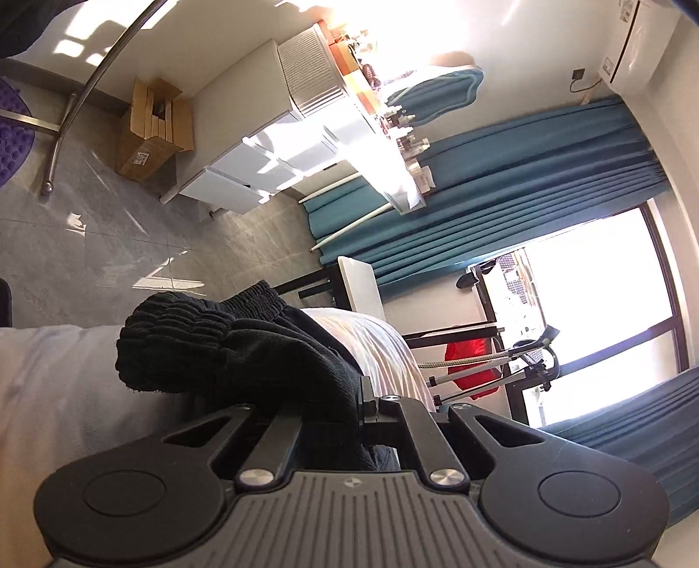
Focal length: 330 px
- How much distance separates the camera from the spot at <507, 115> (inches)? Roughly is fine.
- Roughly 68 in
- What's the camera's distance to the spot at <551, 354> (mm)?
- Roughly 1241 mm
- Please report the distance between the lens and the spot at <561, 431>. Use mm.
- Roughly 1601 mm
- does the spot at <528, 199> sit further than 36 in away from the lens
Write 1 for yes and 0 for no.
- 1
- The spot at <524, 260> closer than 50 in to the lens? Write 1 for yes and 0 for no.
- 0
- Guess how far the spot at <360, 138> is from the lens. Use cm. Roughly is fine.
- Roughly 110 cm
